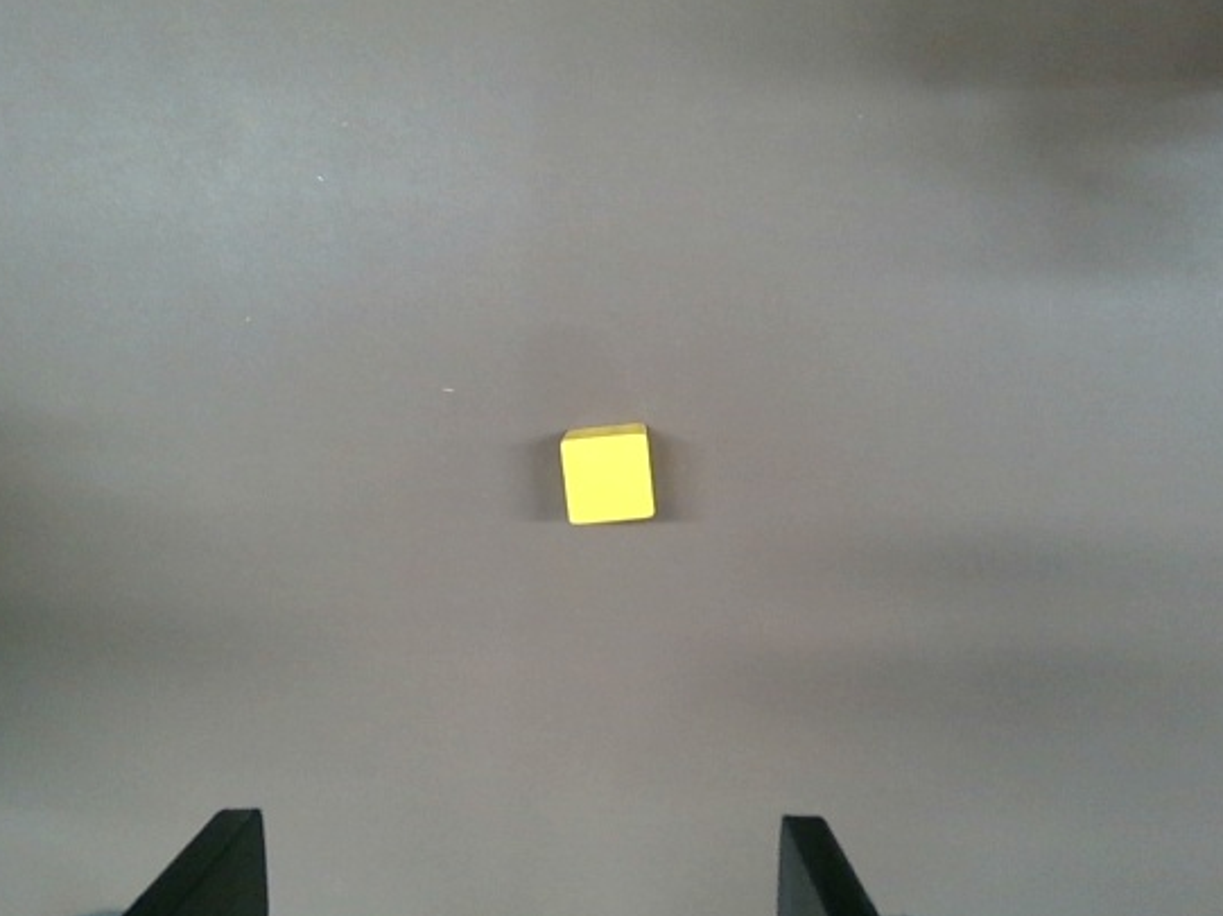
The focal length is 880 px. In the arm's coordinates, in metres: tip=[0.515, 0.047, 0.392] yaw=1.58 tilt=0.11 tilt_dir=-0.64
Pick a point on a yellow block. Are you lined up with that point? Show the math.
Yellow block: pixel (606, 460)
Where the gripper would land: (603, 501)
Error right in the picture ≈ 0.003 m
Error up in the picture ≈ 0.024 m
Picture right, in the arm's axes = (cos(yaw), sin(yaw)) = (cos(1.58), sin(1.58)) = (-0.009, 1.000)
Picture up, in the arm's axes = (-sin(yaw), cos(yaw)) = (-1.000, -0.009)
Move = error right * picture right + error up * picture up = 0.003 * (-0.009, 1.000) + 0.024 * (-1.000, -0.009) = (-0.024, 0.003) m
Goal = tip + move = (0.515, 0.047) + (-0.024, 0.003) = (0.491, 0.050) m
Distance to move = sqrt((-0.024)^2 + 0.003^2) = 0.024 m
Lined up (within 0.02 m)? 0.024 >= 0.02, so no
